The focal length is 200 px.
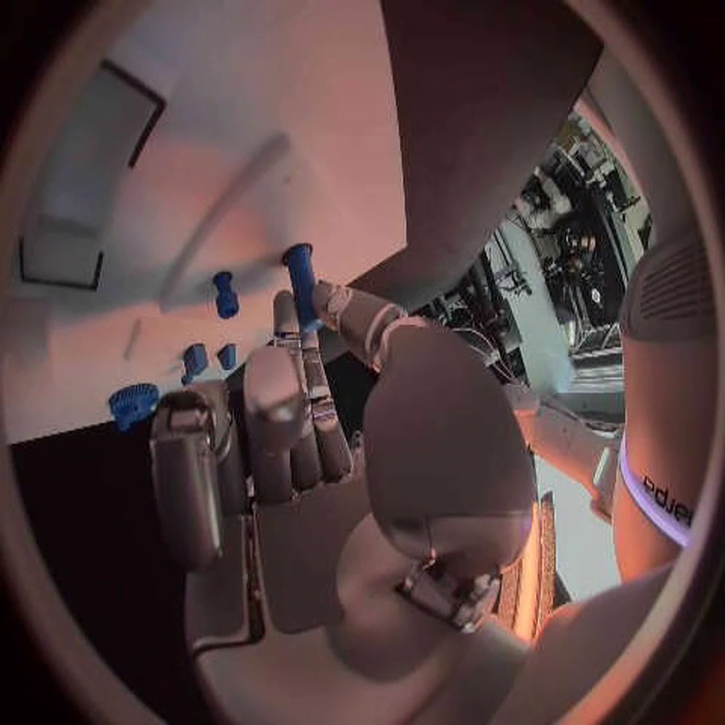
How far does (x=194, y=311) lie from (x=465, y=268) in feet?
1.75

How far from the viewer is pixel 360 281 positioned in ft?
0.79

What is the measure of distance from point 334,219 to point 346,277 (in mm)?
85

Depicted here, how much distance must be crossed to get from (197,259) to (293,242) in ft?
0.20

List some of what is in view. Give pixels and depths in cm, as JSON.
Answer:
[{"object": "small blue peg", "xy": [301, 283], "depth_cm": 11.7}]

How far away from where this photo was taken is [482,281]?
0.53m

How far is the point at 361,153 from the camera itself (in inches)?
3.45

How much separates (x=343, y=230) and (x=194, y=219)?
0.333 ft

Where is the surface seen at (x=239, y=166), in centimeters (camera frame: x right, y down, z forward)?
(-5.0, -6.6, 6.2)

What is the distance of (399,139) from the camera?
0.288ft

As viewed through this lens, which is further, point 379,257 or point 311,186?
point 379,257

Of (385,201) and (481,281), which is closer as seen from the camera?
(385,201)

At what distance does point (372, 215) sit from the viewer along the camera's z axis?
140 millimetres

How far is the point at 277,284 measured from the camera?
15.0 cm

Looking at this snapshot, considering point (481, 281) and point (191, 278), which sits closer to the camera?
point (191, 278)

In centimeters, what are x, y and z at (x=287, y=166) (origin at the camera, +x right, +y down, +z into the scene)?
(-3.3, -7.3, 7.6)

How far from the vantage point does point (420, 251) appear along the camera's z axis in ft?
0.82

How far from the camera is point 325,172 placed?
89 millimetres
